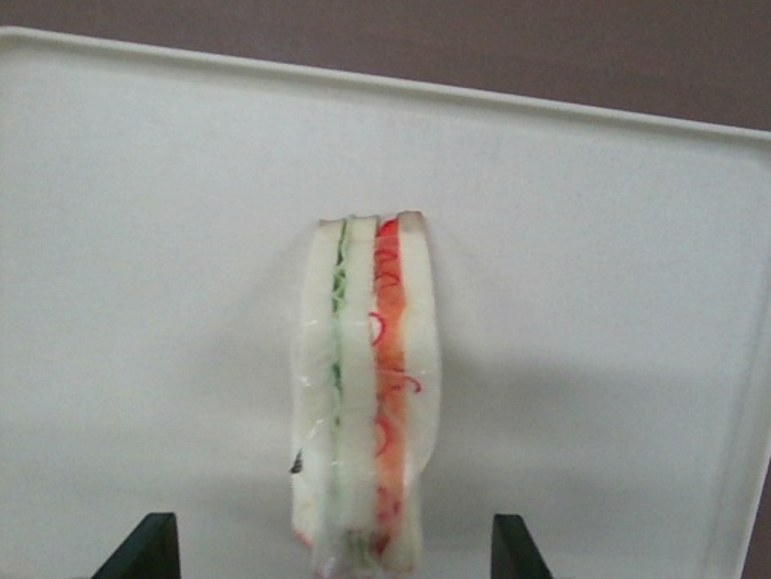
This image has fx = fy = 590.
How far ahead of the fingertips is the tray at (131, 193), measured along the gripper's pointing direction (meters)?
0.107 m along the approach axis.
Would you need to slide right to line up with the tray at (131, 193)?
nope
